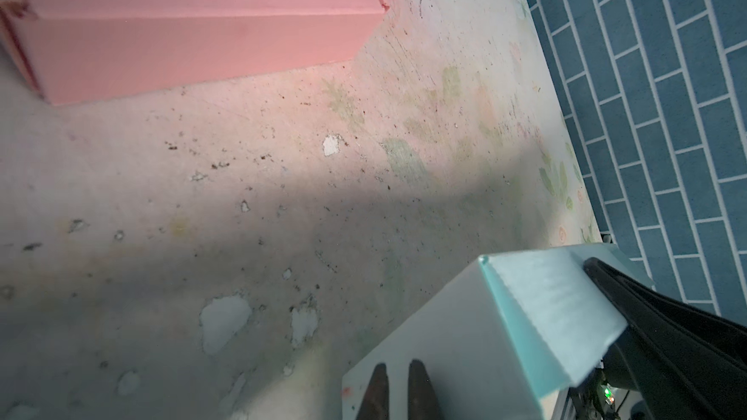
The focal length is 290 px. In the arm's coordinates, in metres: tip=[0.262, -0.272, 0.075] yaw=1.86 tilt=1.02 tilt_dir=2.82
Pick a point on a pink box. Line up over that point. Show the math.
Pink box: at (131, 12)
Going straight down, the gripper lands at: (301, 354)
Offset right in the image ≈ -0.084 m
Offset up in the image ≈ 0.098 m
Image right, in the arm's axes = (cos(yaw), sin(yaw)) = (cos(1.86), sin(1.86)) = (-0.285, 0.958)
Image up, in the arm's axes = (-sin(yaw), cos(yaw)) = (-0.958, -0.285)
Move = offset right × image right + offset up × image up = -0.084 × (-0.285, 0.958) + 0.098 × (-0.958, -0.285) = (-0.070, -0.108) m
Goal = tip + move = (0.262, -0.272) + (-0.070, -0.108) = (0.192, -0.380) m
Distance to move = √((-0.070)² + (-0.108)²) = 0.129 m
Lined up to begin with (within 0.02 m)? 0.129 ≥ 0.02, so no
